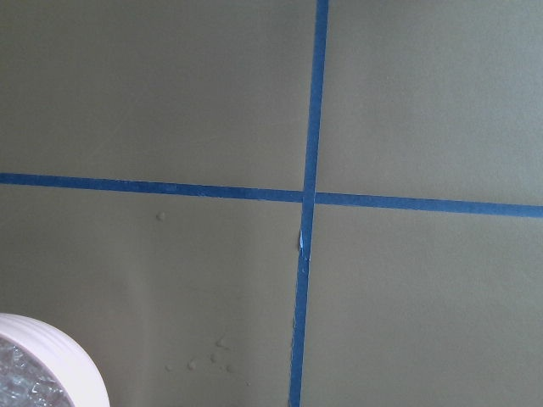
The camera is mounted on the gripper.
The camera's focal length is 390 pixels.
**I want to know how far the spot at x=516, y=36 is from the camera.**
The spot at x=516, y=36 sits about 12.8 in away.

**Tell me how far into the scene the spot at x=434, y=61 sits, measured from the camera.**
13.0 in, roughly.

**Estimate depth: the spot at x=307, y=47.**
The camera is 13.2 in from the spot at x=307, y=47.

